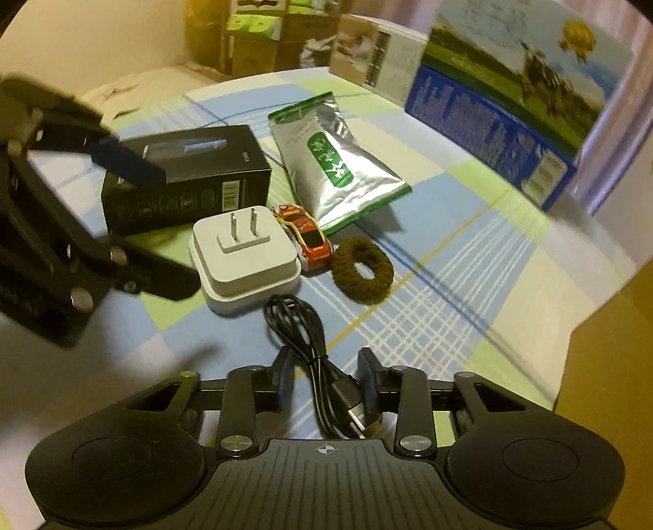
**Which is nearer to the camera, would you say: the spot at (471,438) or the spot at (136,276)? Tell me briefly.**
Closer: the spot at (471,438)

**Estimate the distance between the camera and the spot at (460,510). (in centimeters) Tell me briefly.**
Close to 3.7 cm.

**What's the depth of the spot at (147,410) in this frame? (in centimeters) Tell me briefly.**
6.7 cm.

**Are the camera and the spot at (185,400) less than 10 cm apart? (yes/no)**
Yes

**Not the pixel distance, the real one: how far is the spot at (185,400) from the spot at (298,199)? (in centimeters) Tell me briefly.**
Around 20.9 cm, point to point.

